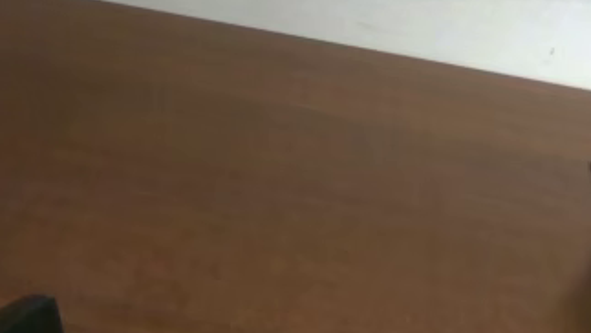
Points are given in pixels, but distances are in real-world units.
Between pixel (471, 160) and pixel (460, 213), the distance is 73 mm.
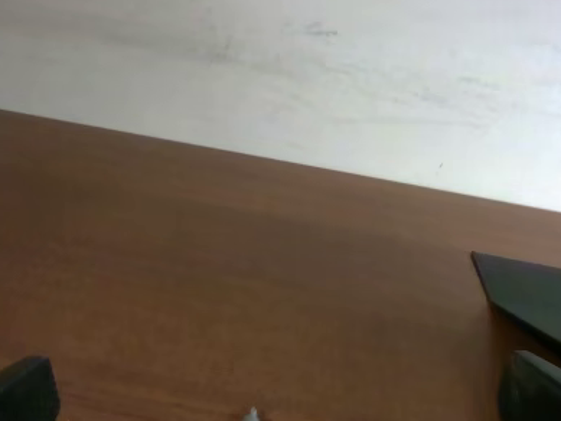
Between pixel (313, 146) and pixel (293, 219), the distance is 155 mm.
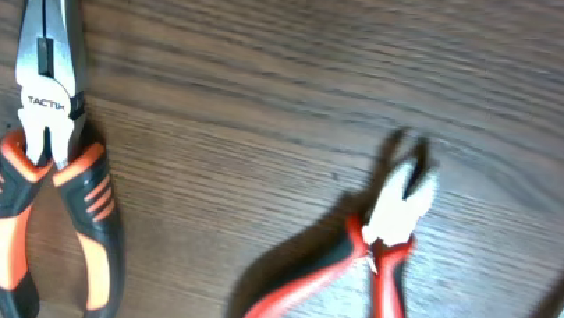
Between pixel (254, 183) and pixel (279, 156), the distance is 13 mm.
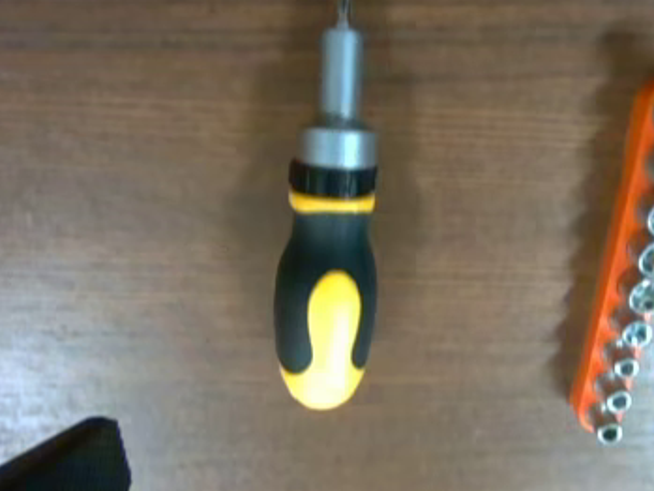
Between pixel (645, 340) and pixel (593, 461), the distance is 68 mm.
